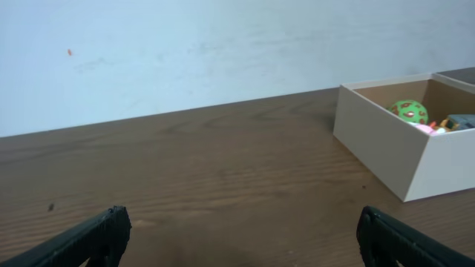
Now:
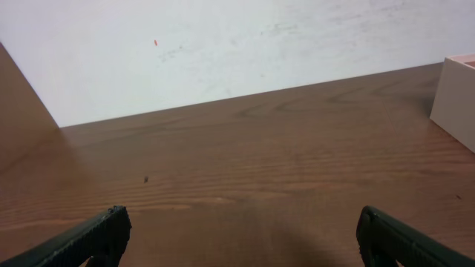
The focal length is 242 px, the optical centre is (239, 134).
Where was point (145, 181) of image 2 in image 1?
[50, 209]
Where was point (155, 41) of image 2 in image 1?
[69, 51]
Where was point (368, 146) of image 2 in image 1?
[285, 160]
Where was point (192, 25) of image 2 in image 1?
[114, 37]
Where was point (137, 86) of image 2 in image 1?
[45, 99]
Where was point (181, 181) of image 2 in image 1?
[96, 205]
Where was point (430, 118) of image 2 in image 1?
[333, 134]
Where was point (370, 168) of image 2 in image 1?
[286, 180]
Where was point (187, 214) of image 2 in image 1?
hidden
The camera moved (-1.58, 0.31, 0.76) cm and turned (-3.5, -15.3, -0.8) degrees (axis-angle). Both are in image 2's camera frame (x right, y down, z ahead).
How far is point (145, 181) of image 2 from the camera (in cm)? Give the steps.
Same point in image 1: (50, 209)
Lens distortion: small
Without the rotation = (50, 209) rotated by (3.5, 15.3, 0.8) degrees = (139, 182)
Shift in x = 139 − 145 = -6 px, too small to triangulate
Depth ≈ 40.0 cm
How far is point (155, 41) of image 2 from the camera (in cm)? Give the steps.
Same point in image 1: (69, 51)
Lens distortion: small
Without the rotation = (69, 51) rotated by (3.5, 15.3, 0.8) degrees = (151, 45)
Shift in x = 151 − 155 = -4 px, too small to triangulate
Depth ≈ 54.8 cm
